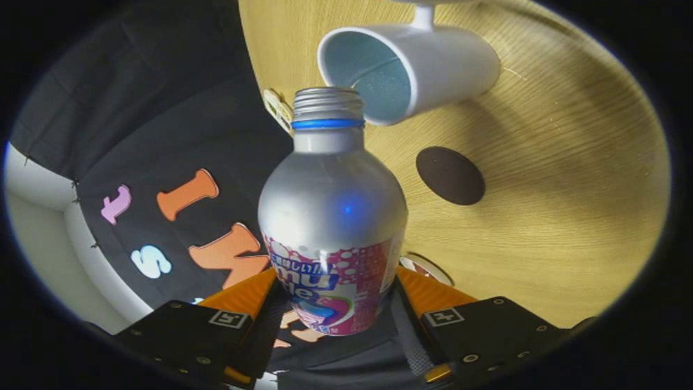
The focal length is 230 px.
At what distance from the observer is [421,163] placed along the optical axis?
10.45 inches

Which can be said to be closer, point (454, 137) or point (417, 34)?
point (417, 34)

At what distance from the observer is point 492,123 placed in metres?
0.150

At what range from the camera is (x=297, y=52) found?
31.2 cm

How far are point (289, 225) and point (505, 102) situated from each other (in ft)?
0.563

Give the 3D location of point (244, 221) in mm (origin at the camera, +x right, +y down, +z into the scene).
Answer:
(-333, 101, 698)

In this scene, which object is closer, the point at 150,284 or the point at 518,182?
the point at 518,182

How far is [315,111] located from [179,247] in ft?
2.666

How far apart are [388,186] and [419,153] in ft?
0.610

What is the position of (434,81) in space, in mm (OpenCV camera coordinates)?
(43, -61, 91)

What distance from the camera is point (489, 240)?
234mm

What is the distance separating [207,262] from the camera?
64.3 cm

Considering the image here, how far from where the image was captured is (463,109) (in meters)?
0.166

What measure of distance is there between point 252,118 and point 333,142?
78.8 cm

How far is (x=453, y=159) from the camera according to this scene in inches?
8.47

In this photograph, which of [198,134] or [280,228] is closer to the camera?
[280,228]

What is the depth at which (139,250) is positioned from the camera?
565mm
